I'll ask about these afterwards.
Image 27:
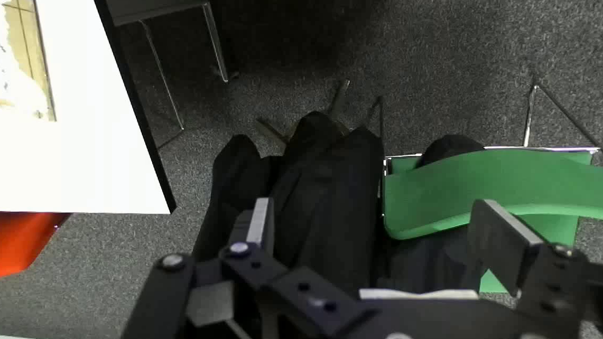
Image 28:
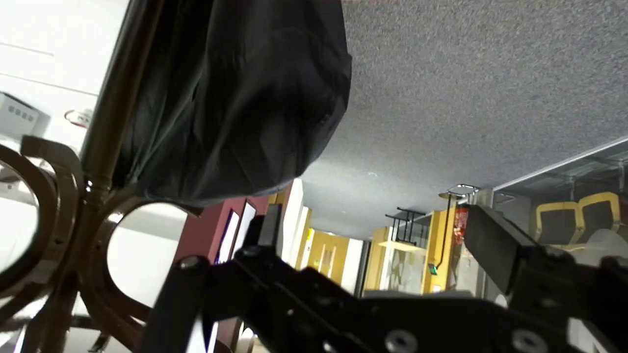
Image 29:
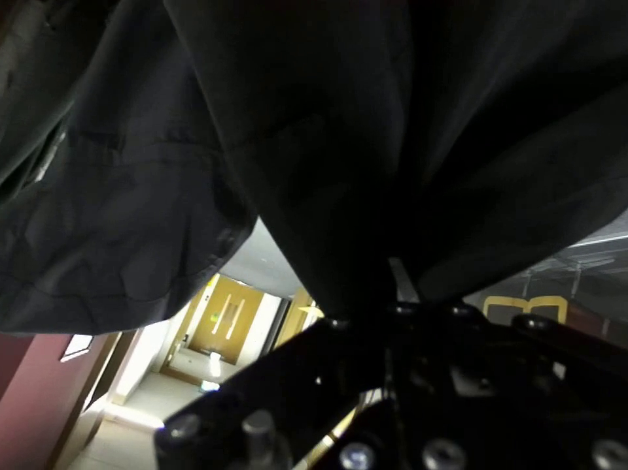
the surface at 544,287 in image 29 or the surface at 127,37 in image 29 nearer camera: the surface at 127,37 in image 29
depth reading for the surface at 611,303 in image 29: 3.89 m
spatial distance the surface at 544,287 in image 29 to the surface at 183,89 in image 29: 4.16 m
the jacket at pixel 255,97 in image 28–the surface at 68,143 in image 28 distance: 2.80 m
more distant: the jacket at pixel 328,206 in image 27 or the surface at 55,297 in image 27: the surface at 55,297 in image 27
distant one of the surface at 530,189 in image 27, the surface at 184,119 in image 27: the surface at 184,119 in image 27
